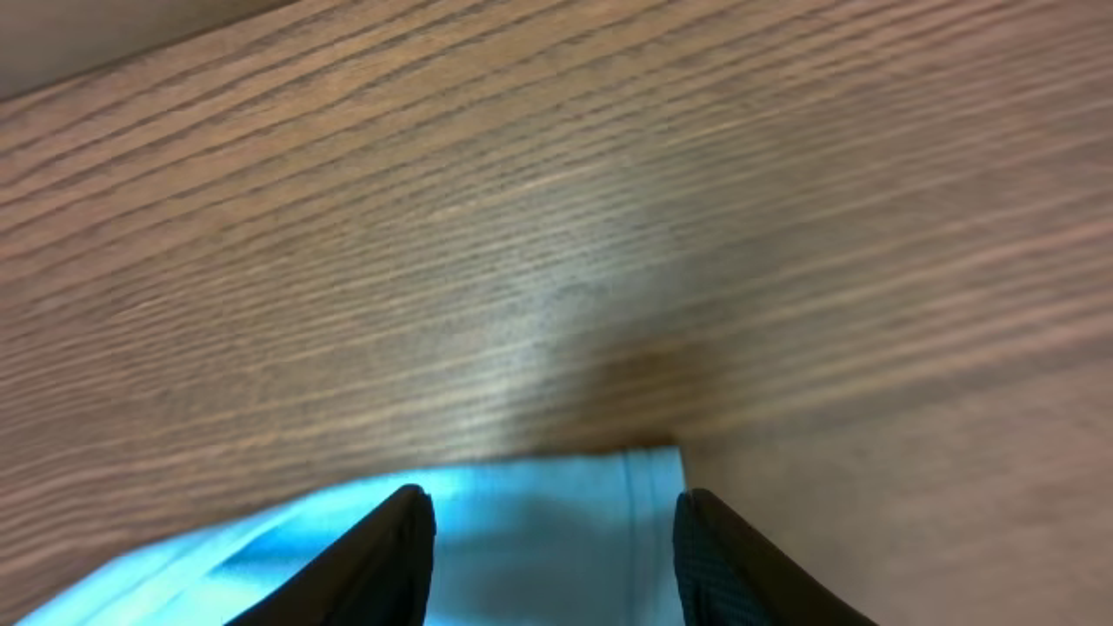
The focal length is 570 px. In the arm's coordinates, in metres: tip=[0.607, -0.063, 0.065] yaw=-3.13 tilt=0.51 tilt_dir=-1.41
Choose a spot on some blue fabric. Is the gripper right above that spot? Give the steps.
Blue fabric: at (553, 524)
Going straight down, the gripper lands at: (571, 447)
Error right in the picture ≈ -0.004 m
Error up in the picture ≈ -0.022 m
Picture right, in the arm's axes = (cos(yaw), sin(yaw)) = (cos(-3.13), sin(-3.13)) = (-1.000, -0.012)
Picture up, in the arm's axes = (-sin(yaw), cos(yaw)) = (0.012, -1.000)
Move = error right × picture right + error up × picture up = -0.004 × (-1.000, -0.012) + (-0.022) × (0.012, -1.000) = (0.004, 0.022) m
New position = tip + move = (0.607, -0.063) + (0.004, 0.022) = (0.611, -0.041) m
Distance to move = √(0.004² + 0.022²) = 0.022 m
Lined up (within 0.02 m)? 0.022 ≥ 0.02, so no
